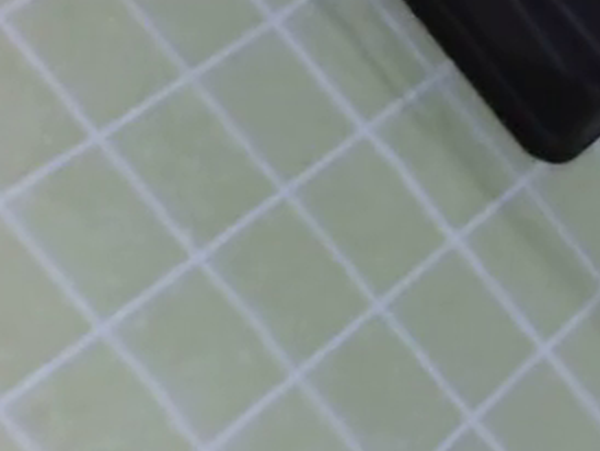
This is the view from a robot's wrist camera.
Operator: Please identify which of the spot at (283, 379) and the spot at (441, 55) is nearest the camera.
(1) the spot at (283, 379) (2) the spot at (441, 55)
Robot: (1) the spot at (283, 379)
Operator: Camera distance of the spot at (379, 261)?
(1) 72.4 cm (2) 44.1 cm
Robot: (2) 44.1 cm
Operator: In this picture, how far from the camera is the spot at (259, 66)?
(1) 45.1 cm (2) 73.9 cm
Robot: (1) 45.1 cm
Operator: Give the depth of the spot at (73, 9) relative to the camera.
(1) 76.4 cm (2) 43.2 cm
Robot: (2) 43.2 cm
Operator: Please determine how far apart the spot at (259, 66) and the spot at (379, 261) are.
(1) 7.7 cm (2) 11.4 cm
Robot: (1) 7.7 cm
Operator: How far do you reckon the spot at (283, 379) is from the spot at (441, 55)?
(1) 14.2 cm (2) 30.8 cm
Robot: (1) 14.2 cm
Operator: What's the as-the-crow-flies distance from the spot at (270, 125) to the spot at (145, 276)?
(1) 7.2 cm (2) 4.7 cm
Robot: (1) 7.2 cm
